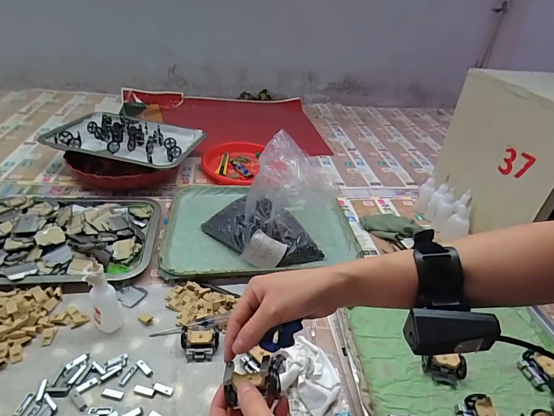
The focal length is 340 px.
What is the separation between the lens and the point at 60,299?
0.49 metres

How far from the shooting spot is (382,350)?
460 mm

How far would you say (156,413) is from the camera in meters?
0.37

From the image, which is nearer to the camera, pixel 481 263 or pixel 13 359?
pixel 481 263

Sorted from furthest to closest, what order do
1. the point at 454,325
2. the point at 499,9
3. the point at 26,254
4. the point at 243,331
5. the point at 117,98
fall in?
the point at 499,9 → the point at 117,98 → the point at 26,254 → the point at 243,331 → the point at 454,325

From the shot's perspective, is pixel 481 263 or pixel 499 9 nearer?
pixel 481 263

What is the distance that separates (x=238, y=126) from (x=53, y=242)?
0.86m

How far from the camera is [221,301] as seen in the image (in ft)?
1.61

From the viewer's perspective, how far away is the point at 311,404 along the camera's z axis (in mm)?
387

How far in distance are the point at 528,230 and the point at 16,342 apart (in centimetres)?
57.9

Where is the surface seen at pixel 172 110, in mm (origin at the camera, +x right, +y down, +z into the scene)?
(-374, -349, 1211)

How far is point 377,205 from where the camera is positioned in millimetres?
773

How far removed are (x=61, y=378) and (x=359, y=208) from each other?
608 mm

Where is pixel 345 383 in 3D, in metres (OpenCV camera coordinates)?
(0.086, 0.218, 0.421)

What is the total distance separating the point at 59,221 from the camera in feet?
1.89

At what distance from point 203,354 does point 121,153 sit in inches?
20.20

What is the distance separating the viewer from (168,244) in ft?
1.94

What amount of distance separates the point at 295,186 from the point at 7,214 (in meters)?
0.50

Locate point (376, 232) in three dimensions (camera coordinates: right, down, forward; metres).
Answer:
(0.199, 0.050, 0.677)

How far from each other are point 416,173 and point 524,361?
572 millimetres

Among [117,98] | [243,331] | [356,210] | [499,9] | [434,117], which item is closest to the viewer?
[243,331]

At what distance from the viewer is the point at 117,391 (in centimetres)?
38.5

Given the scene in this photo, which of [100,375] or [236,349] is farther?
[100,375]
